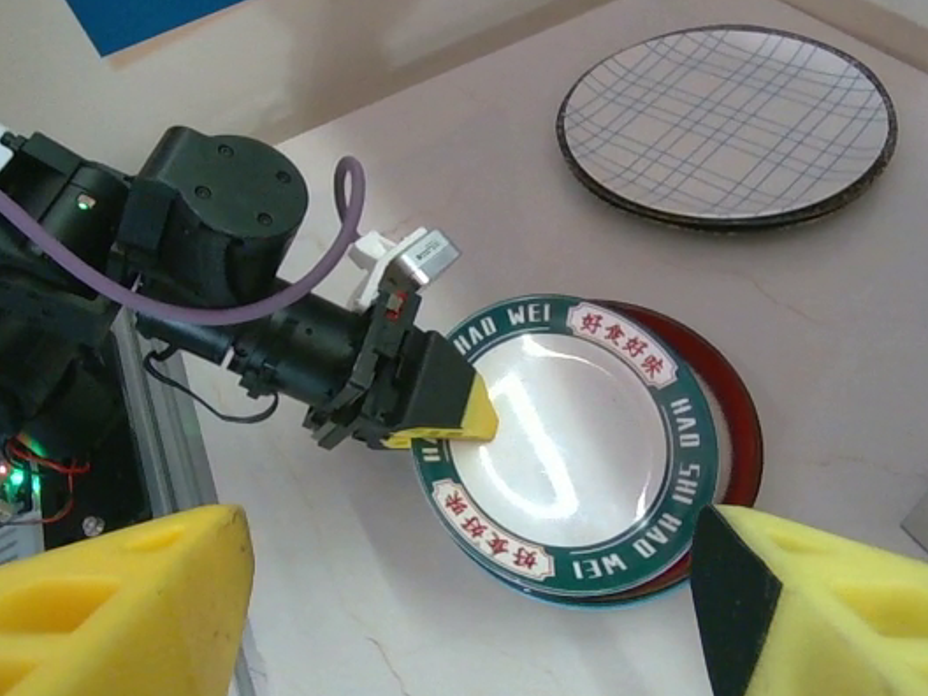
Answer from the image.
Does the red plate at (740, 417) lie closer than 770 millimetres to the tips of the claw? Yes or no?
Yes
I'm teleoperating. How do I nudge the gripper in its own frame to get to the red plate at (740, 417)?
160 millimetres to the right; 177 millimetres down; 264 millimetres forward
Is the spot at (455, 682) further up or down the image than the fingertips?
Down
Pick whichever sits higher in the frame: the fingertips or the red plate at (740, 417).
The red plate at (740, 417)
